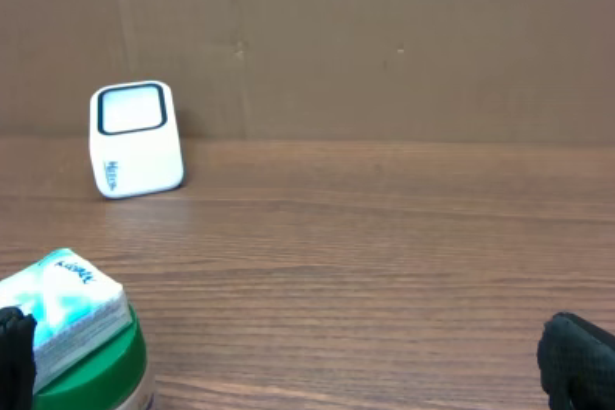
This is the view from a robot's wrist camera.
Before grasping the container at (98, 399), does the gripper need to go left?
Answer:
yep
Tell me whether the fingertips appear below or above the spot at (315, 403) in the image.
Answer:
above
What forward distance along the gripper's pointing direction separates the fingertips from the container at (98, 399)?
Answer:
83 mm
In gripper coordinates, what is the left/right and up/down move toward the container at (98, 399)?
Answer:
90 mm left / 121 mm down
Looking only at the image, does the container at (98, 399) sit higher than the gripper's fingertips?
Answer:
nope
